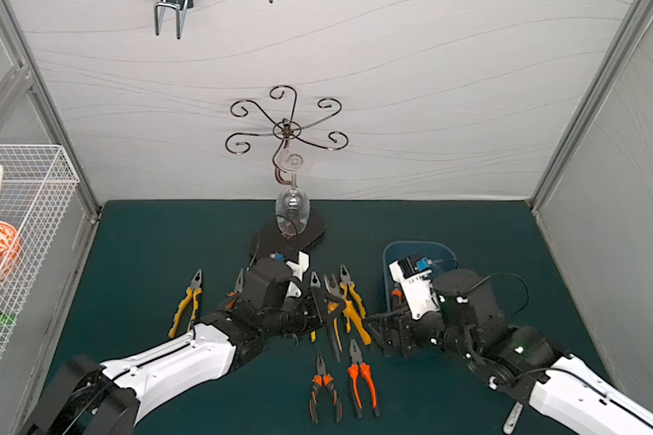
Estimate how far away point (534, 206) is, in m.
1.27
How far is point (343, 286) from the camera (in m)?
1.06
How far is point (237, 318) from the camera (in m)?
0.69
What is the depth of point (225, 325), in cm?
66.8
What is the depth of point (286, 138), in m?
0.94
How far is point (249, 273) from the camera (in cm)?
67.9
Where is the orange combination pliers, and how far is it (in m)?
(357, 366), 0.929 m
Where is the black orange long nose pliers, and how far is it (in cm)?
(323, 378), 92.0 cm
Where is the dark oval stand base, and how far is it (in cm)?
(315, 225), 116.6 cm
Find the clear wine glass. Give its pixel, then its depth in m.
(291, 210), 0.982 m
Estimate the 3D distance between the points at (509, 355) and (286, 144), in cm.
59.4
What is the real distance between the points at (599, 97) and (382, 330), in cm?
76.5
